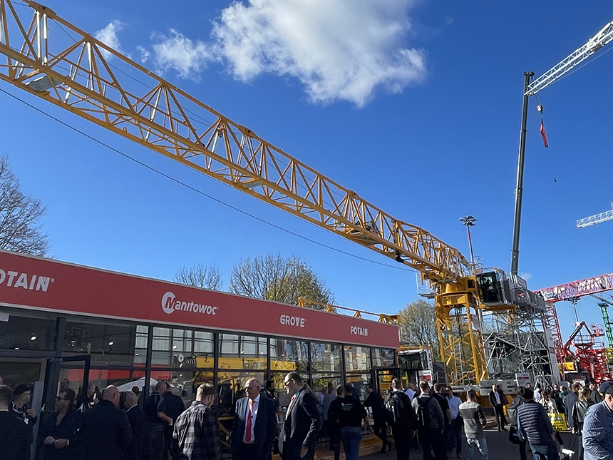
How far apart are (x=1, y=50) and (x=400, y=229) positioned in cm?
1601

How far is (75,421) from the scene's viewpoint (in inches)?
242

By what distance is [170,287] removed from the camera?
36.8ft

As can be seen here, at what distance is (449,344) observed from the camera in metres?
24.3

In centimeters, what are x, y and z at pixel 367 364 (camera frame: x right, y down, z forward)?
(224, 500, 1793)

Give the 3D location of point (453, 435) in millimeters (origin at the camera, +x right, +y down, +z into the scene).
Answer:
(3863, 5421, 12717)

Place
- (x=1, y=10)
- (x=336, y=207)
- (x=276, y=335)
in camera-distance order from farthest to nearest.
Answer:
(x=336, y=207) > (x=276, y=335) > (x=1, y=10)

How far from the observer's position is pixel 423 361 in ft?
66.8

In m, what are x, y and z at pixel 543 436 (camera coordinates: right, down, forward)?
(3.63, 3.18, 7.42)

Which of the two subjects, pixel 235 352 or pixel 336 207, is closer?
pixel 235 352

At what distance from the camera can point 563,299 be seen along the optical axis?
6276 cm

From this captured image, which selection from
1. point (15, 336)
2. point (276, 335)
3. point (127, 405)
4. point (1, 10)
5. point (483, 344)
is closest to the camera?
point (127, 405)

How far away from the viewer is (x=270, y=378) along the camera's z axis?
1334 cm

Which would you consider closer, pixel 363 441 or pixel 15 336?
pixel 15 336

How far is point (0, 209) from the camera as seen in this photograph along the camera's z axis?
73.0ft

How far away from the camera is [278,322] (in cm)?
1411

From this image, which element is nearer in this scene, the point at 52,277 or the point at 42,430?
the point at 42,430

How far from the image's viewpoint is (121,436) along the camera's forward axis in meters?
5.41

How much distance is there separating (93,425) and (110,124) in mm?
9095

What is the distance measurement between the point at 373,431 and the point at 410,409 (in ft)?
18.7

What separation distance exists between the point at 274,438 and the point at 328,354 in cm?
1001

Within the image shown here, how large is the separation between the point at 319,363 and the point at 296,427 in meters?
9.98

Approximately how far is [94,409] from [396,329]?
53.0 ft
